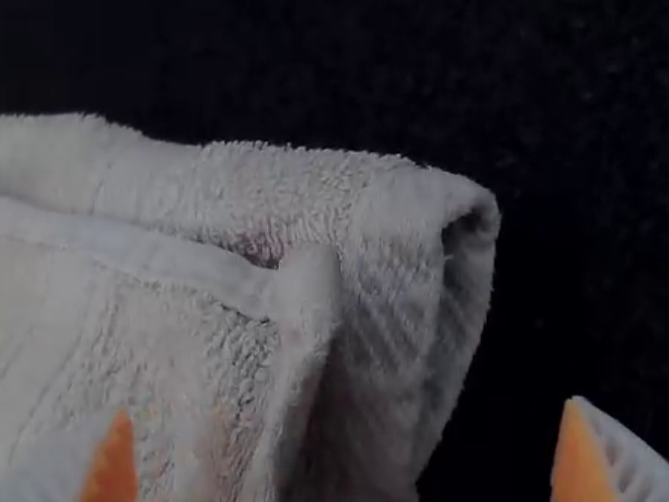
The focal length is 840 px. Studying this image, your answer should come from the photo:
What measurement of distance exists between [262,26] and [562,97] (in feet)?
0.247

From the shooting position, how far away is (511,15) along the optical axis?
155mm

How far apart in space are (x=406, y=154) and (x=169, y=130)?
64mm

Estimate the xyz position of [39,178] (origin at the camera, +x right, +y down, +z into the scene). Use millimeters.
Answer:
(-69, -18, 185)

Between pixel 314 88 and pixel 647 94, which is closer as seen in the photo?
pixel 647 94

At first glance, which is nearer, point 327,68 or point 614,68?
point 614,68

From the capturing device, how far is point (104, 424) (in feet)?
0.385

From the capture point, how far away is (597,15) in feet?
0.479

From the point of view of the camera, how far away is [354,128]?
0.168 m

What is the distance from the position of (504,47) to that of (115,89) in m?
0.105

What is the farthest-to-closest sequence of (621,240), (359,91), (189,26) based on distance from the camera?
(189,26) → (359,91) → (621,240)

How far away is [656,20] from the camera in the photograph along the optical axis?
14.0 centimetres

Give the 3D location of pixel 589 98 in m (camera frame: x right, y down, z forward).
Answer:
(0.046, -0.028, 0.144)

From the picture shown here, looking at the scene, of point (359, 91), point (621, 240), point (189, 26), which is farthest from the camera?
point (189, 26)

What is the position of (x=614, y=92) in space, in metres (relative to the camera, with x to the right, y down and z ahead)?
(0.051, -0.029, 0.141)

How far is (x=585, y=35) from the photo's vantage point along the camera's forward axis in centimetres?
14.7

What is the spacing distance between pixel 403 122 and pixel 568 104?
0.034 m

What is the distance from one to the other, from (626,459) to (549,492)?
0.095 feet

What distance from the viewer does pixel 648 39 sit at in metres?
0.140

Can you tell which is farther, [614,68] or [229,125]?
[229,125]

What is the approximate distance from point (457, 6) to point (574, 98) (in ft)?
0.110

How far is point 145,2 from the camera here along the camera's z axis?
0.212m

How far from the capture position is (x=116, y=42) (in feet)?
0.701
